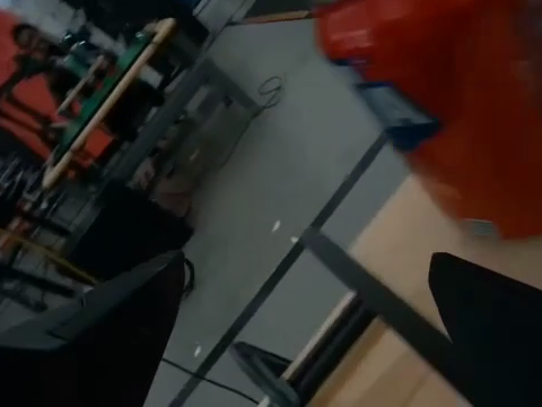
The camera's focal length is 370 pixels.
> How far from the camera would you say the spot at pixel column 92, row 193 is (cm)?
232.8 centimeters.
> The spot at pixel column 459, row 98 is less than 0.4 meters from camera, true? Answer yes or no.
Yes.
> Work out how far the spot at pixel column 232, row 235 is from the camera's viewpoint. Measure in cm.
206.1 centimeters.
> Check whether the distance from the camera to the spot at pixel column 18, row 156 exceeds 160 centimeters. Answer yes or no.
Yes.
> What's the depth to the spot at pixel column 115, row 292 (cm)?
7.6 centimeters.
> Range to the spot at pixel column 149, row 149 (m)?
2.534 meters.
